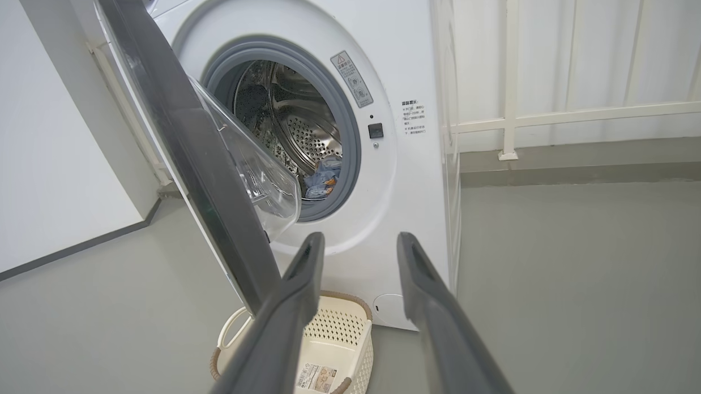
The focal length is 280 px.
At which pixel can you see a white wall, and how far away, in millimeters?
(46, 162), 1256 millimeters

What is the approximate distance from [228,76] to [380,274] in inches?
17.34

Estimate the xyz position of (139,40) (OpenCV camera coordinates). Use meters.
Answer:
(-0.141, -0.104, 0.178)

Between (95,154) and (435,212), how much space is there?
1674 mm

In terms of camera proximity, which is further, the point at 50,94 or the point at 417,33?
the point at 50,94

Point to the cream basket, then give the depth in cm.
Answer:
(341,337), 59.5 cm

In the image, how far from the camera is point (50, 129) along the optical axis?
4.033 ft

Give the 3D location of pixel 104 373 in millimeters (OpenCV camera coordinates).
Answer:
(-621, 447, 666)

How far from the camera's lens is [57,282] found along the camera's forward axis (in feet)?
3.826

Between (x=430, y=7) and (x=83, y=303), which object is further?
(x=83, y=303)

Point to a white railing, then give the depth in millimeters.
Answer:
[558, 118], 926 millimeters

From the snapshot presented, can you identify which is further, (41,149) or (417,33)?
(41,149)

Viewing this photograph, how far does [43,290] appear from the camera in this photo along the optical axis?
112.7 centimetres

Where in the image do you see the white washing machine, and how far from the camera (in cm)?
[409, 179], 40.6 cm

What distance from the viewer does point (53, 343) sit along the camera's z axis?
2.617 feet

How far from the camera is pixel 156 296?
90.9 cm

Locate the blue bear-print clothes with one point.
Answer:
(324,175)

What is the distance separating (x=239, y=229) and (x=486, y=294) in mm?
611

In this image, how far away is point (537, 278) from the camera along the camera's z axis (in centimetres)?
63.9

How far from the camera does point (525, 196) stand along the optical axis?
97.9 cm

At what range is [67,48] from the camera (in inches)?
50.37

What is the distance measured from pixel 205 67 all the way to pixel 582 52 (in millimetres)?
1046
